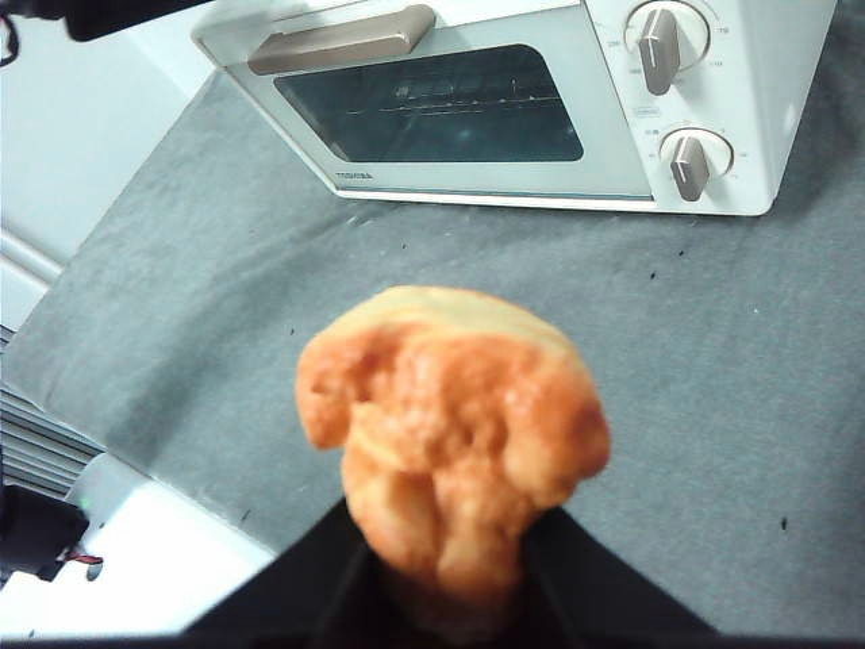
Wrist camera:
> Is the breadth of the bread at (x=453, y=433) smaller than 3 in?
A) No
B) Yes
B) Yes
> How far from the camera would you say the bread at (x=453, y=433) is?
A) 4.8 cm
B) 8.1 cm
B) 8.1 cm
